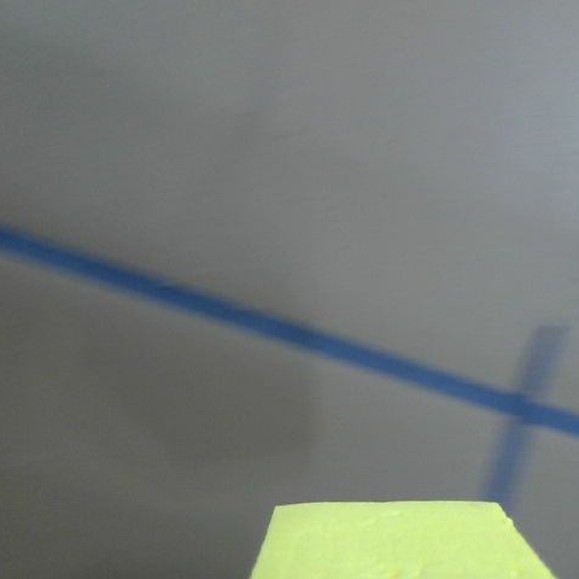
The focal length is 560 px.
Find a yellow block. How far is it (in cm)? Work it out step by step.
Pixel: (299, 539)
Opposite edges: (264, 540), (524, 540)
Size in pixels = 524 - 264 = 260 px
True size ~ 7.0 cm
Depth = focal length * true size / size in pixels = 560 * 7.0 / 260 = 15.1 cm
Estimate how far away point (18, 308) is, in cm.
21.8
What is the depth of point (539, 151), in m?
0.258
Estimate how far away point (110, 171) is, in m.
0.228
